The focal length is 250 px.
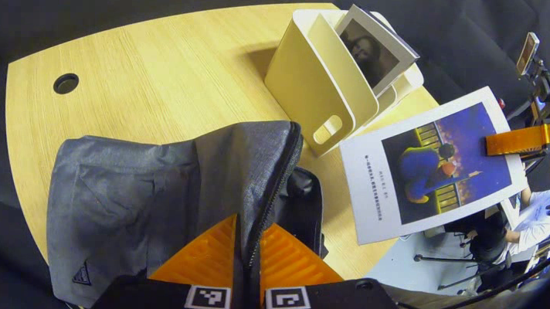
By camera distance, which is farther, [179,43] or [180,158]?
[179,43]

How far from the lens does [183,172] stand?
34.0 centimetres

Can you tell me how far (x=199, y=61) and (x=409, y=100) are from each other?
0.674 metres

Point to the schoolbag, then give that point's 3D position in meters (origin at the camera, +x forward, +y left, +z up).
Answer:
(151, 187), at (0.316, 0.171, -0.058)

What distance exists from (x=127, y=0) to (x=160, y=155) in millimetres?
386

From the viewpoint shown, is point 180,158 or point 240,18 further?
point 240,18

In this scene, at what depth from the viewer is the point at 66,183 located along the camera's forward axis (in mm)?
256

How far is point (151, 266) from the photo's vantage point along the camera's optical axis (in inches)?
10.62

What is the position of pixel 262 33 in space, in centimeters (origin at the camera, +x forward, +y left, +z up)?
(58.5, 2.6, 36.3)

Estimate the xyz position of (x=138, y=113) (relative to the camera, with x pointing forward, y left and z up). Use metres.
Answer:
(0.374, 0.235, 0.076)

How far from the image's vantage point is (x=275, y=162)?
0.476 ft

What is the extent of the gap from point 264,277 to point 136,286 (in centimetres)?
4.9

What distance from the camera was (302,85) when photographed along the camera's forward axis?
1.383ft

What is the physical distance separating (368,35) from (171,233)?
50.0cm

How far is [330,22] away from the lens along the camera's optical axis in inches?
16.84

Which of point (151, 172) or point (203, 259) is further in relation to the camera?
point (151, 172)

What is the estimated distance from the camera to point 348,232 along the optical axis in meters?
0.441

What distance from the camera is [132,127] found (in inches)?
14.21
